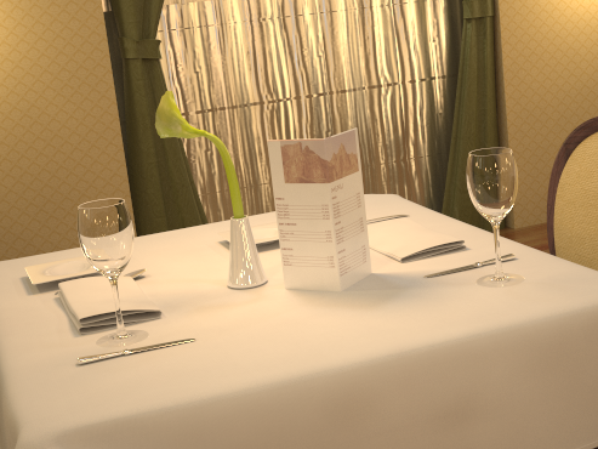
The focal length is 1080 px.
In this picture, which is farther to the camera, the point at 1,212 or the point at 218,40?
the point at 218,40

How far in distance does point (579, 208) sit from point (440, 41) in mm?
2934

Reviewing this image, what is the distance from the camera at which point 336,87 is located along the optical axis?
198 inches

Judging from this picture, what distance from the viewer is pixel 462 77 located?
5.11 m

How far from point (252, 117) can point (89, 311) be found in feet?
10.3

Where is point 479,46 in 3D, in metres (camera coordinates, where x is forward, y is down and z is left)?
(5.08, -0.85, -0.86)

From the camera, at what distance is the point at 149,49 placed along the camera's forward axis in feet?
14.9

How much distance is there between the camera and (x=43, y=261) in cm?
240

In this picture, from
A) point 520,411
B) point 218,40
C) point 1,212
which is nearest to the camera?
point 520,411

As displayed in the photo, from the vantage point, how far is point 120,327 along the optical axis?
1.78m

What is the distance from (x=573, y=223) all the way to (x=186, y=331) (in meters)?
1.01

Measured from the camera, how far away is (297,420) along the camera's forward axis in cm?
153

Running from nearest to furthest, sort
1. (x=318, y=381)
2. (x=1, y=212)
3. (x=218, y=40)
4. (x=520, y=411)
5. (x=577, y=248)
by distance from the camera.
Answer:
(x=318, y=381)
(x=520, y=411)
(x=577, y=248)
(x=1, y=212)
(x=218, y=40)

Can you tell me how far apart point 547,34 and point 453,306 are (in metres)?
3.68

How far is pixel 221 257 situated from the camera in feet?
7.37

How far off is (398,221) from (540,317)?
0.67 m

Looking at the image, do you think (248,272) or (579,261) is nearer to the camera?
(248,272)

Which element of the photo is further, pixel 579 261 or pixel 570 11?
pixel 570 11

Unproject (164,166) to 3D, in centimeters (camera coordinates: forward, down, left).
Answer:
(467, -25, 58)

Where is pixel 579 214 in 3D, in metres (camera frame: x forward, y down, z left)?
(2.36, -0.02, -0.62)

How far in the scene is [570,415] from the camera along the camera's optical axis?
1699mm

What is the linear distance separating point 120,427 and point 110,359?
247 mm

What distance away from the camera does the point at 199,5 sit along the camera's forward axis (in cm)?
477
